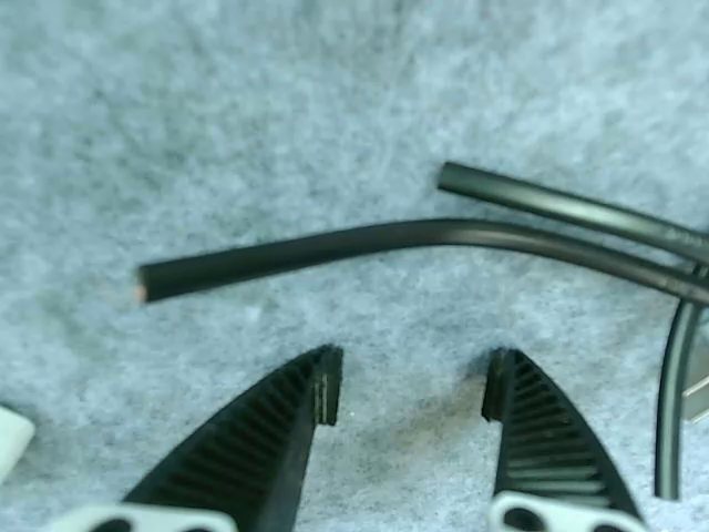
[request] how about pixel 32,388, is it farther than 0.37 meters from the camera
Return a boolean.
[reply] False
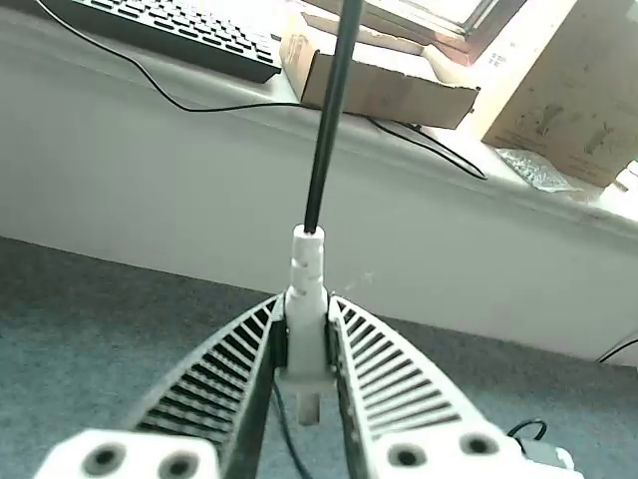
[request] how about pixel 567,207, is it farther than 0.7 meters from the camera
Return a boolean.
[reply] False
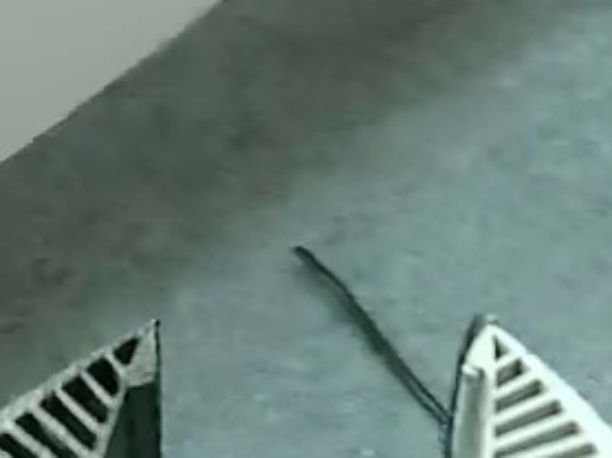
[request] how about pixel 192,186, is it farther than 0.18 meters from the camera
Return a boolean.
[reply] True
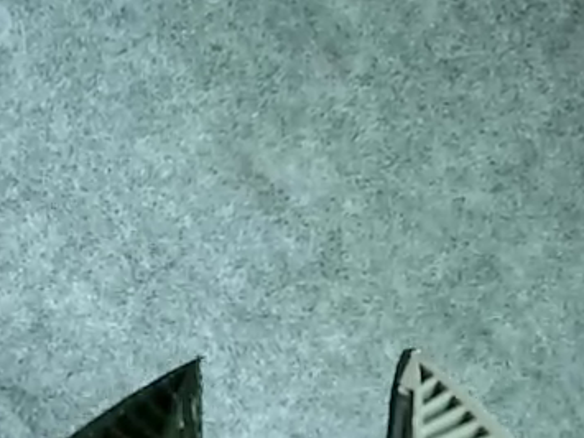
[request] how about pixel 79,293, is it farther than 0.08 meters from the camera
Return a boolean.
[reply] True
